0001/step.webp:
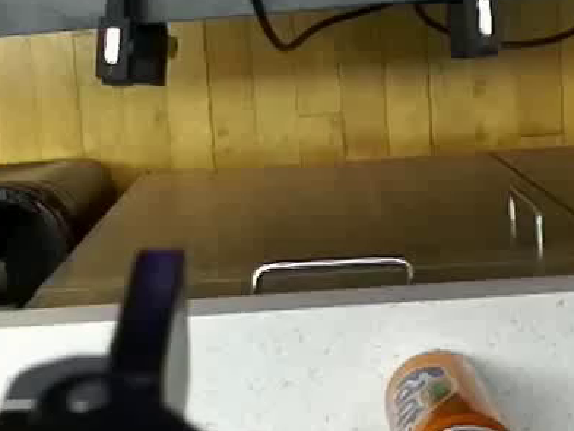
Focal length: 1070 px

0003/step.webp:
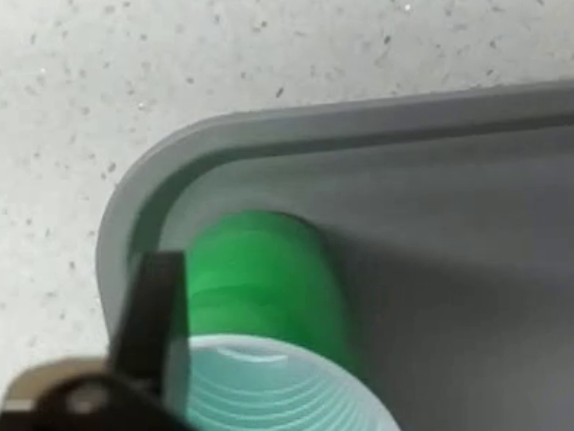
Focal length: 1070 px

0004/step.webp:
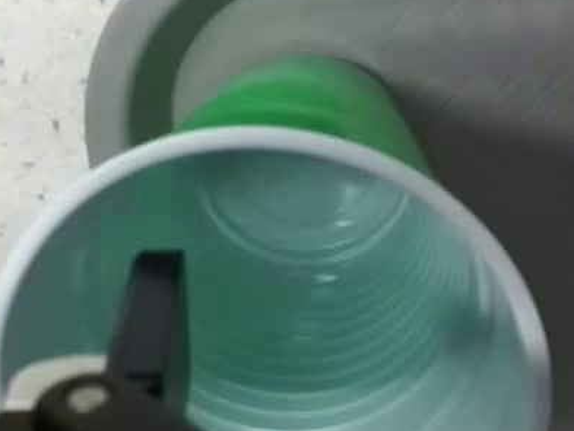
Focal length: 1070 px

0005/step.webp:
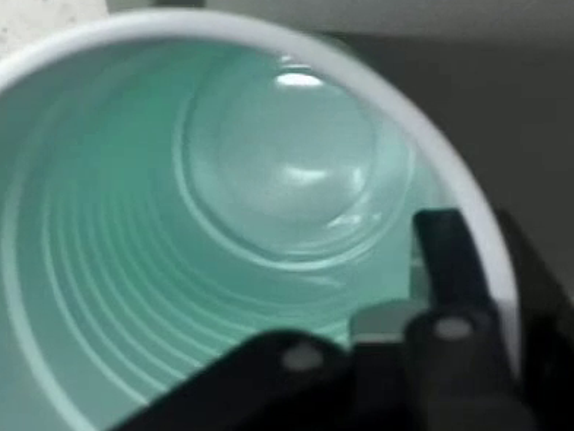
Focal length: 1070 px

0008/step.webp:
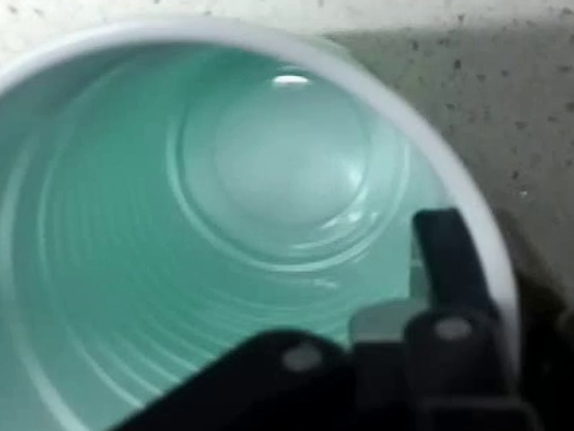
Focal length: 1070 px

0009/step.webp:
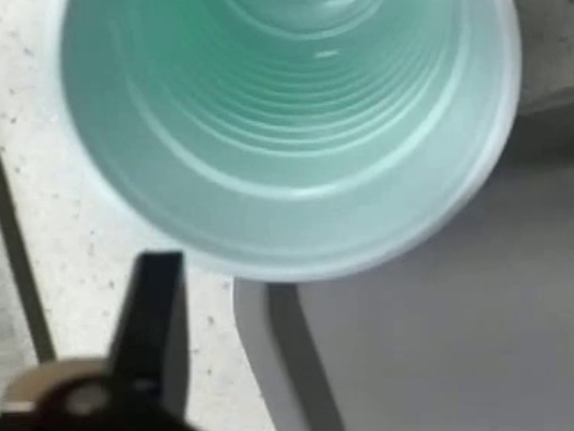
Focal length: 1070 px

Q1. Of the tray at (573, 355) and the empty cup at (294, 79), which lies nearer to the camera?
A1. the empty cup

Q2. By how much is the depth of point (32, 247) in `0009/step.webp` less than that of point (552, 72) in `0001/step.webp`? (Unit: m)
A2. 1.13 m

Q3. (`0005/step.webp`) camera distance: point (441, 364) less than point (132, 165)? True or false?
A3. true

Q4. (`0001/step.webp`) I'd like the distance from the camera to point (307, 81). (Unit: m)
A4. about 1.48 m

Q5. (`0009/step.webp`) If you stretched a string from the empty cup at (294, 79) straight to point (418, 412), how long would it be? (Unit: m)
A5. about 0.14 m

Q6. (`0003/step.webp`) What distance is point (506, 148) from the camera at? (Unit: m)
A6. about 0.36 m

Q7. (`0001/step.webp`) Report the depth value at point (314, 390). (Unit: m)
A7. about 0.58 m

